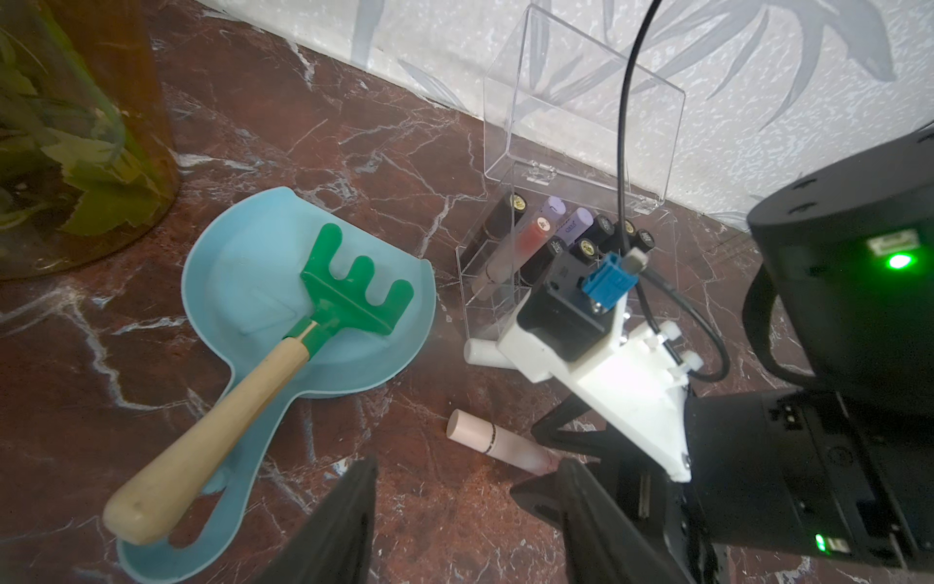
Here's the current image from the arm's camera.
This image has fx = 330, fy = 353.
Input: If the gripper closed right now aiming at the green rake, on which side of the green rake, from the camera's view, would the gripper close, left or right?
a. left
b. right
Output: b. right
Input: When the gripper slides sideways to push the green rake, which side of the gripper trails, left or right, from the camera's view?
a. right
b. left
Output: a. right
